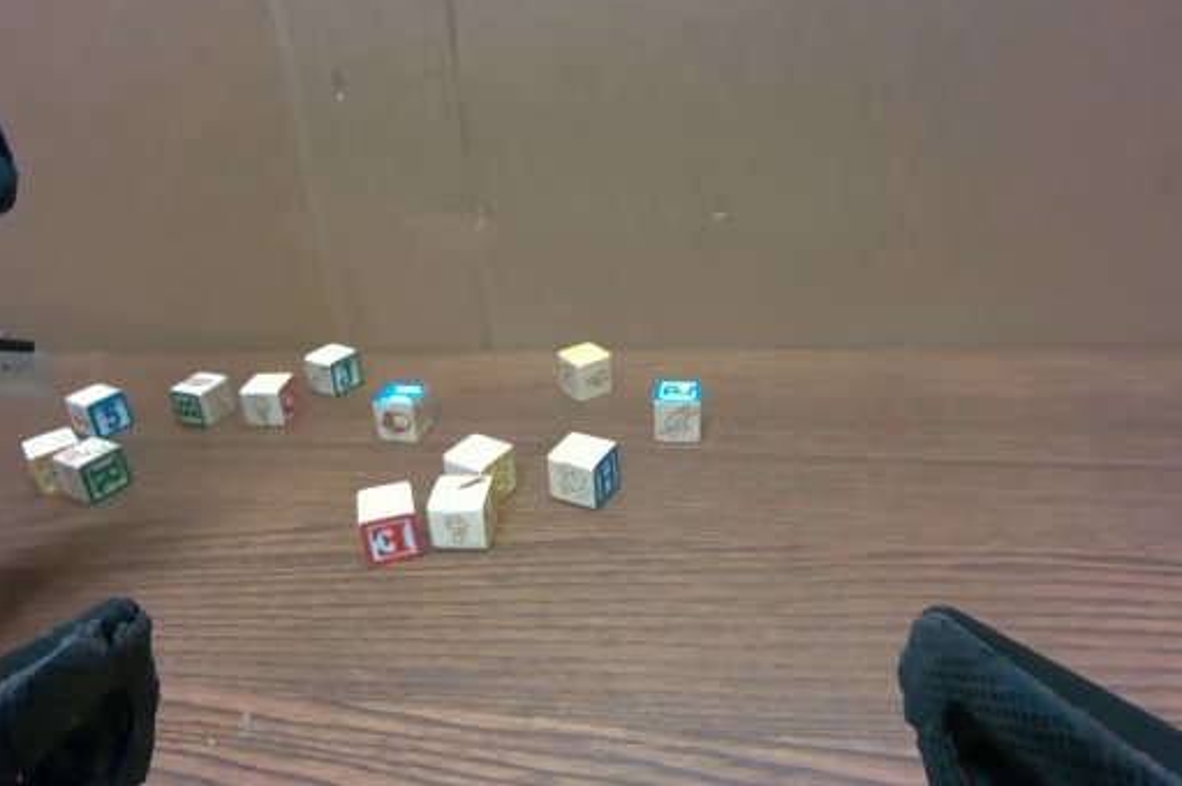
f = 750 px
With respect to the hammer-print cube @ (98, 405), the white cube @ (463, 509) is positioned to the right in the frame.
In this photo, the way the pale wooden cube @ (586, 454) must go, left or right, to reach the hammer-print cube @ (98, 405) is left.
